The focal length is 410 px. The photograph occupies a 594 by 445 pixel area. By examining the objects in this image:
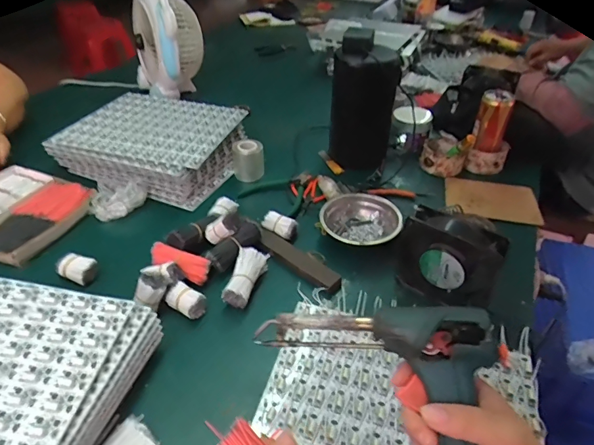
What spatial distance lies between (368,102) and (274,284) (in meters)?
0.397

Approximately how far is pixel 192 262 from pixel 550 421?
2.786 feet

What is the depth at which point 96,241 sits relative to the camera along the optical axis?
2.266ft

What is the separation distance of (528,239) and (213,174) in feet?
1.924

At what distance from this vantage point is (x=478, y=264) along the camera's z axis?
50.3 cm

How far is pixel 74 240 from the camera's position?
2.248 ft

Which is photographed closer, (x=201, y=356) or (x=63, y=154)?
(x=201, y=356)

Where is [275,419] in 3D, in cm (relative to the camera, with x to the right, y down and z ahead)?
(-2.3, 20.9, 43.7)

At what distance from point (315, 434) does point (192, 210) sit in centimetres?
44.8

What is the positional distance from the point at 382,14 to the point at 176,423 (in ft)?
5.968

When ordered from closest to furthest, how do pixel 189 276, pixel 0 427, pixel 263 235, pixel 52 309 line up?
1. pixel 0 427
2. pixel 52 309
3. pixel 189 276
4. pixel 263 235

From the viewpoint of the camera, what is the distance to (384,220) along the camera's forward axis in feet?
2.280

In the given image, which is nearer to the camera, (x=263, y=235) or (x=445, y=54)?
(x=263, y=235)

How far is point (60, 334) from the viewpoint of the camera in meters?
0.432

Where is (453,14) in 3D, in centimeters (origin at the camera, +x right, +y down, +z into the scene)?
(76.2, -101.5, 201.2)

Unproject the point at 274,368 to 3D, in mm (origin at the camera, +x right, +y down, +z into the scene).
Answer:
(-27, 173, 487)

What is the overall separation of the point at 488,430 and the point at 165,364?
0.364m

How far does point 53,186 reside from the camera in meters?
0.761

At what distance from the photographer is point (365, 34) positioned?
78.0cm

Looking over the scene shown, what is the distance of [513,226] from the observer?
69.0 centimetres

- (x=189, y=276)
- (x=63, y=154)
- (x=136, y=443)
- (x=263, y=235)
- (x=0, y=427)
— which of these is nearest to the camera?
(x=0, y=427)

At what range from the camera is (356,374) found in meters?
0.480

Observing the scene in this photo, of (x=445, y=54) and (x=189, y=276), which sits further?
(x=445, y=54)
